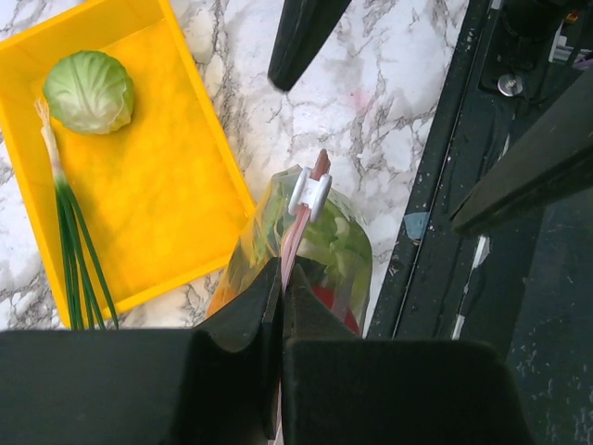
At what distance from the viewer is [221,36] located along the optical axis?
1.610 ft

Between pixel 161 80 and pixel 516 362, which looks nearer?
pixel 516 362

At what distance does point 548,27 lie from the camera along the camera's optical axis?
0.419 meters

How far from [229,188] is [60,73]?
0.746 feet

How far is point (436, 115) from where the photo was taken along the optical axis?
45.2cm

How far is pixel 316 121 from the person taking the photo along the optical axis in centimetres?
46.4

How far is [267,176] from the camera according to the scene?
46.0 cm

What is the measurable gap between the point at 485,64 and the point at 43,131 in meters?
0.579

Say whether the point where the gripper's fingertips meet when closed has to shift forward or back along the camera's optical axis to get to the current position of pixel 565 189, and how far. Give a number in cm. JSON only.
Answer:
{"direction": "back", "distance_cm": 7.2}

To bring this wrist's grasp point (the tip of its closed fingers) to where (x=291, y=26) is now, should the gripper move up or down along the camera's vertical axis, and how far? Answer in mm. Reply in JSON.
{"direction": "up", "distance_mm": 66}

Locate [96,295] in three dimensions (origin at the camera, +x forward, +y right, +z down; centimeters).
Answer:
(41.1, -23.1, 7.8)

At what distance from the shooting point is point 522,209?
86mm

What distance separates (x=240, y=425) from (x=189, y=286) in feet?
1.348

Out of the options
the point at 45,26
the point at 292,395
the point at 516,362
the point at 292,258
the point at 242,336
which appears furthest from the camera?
the point at 45,26

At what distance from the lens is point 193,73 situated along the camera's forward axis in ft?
1.383

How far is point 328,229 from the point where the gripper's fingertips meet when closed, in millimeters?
49

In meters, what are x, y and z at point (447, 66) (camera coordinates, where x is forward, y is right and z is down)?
(0.458, 0.188, -0.204)

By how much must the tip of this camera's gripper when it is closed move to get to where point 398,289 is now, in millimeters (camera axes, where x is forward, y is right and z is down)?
(281, 125, 56)

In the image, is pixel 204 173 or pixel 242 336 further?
pixel 204 173

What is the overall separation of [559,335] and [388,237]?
0.218 m

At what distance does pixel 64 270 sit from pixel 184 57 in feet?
0.931

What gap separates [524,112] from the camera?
44.0 centimetres

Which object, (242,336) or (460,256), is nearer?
(242,336)

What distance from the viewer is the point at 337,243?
0.194m

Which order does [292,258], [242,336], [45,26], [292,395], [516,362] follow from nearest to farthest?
[292,395] < [242,336] < [292,258] < [516,362] < [45,26]

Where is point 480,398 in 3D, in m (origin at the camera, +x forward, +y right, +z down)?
(0.031, 0.015, 0.015)

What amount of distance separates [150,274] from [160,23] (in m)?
0.343
